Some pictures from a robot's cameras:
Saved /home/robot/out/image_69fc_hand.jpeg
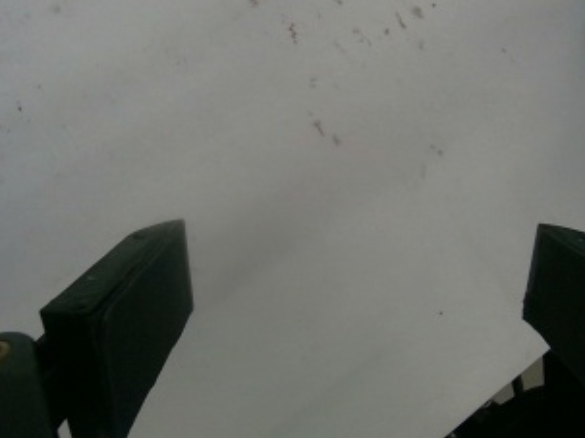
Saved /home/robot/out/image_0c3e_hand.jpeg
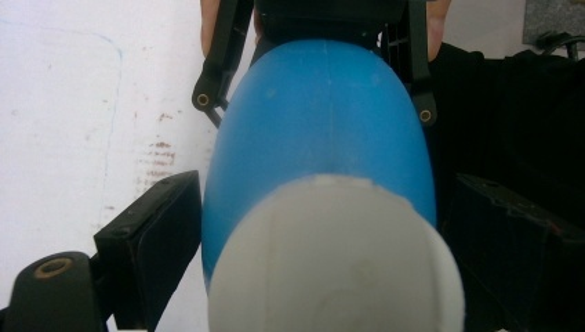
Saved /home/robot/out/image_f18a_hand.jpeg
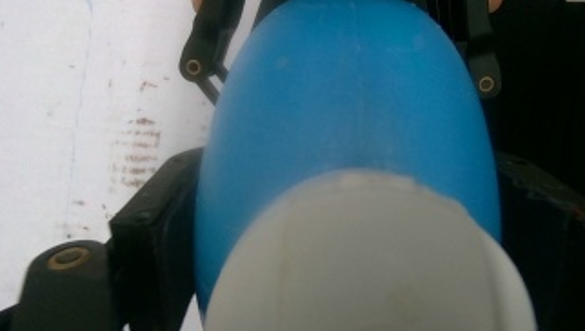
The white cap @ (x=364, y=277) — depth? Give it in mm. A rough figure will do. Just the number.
54

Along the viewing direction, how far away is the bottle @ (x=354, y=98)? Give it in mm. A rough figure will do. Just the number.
68

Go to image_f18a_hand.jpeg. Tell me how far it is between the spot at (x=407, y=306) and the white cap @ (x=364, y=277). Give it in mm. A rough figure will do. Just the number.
7

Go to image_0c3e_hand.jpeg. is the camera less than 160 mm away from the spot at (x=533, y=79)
no

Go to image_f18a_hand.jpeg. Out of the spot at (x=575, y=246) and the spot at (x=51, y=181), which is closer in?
spot at (x=575, y=246)

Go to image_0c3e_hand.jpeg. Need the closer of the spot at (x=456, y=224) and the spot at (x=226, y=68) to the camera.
spot at (x=456, y=224)

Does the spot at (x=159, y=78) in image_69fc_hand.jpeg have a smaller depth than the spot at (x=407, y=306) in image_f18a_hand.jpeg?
no

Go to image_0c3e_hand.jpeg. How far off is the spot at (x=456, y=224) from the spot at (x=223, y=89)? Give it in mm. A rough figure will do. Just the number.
105

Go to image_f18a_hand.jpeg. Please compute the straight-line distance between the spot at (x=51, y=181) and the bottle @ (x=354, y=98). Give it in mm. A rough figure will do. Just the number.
378

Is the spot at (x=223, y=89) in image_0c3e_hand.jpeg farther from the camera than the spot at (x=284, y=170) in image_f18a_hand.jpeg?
yes

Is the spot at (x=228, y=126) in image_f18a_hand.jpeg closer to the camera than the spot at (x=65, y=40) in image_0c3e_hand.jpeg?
yes

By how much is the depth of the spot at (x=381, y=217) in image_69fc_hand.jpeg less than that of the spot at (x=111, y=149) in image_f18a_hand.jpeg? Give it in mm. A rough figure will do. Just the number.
166

